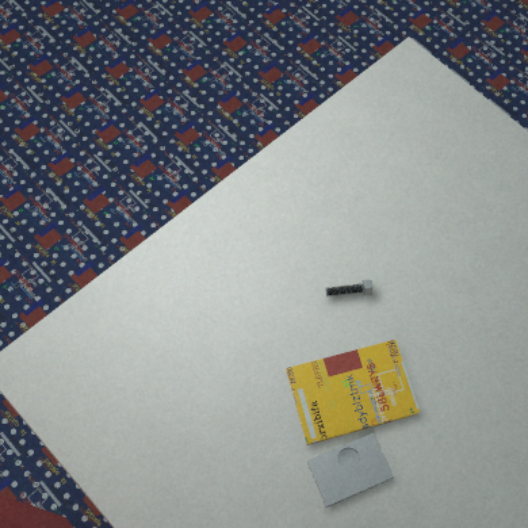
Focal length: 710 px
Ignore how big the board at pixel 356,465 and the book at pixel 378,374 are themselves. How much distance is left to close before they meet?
1.0 centimeters.
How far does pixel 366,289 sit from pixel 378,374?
14.5 centimeters.
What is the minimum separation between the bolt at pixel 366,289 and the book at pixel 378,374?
8.5 centimeters.
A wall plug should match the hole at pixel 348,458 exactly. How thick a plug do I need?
3.4 centimeters.
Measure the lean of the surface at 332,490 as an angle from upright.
90°.
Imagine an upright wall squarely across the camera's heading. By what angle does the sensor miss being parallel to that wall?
63°.
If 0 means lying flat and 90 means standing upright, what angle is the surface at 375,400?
0°.
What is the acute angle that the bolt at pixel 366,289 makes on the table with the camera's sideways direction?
6°.
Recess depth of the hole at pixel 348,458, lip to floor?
0.6 centimeters.
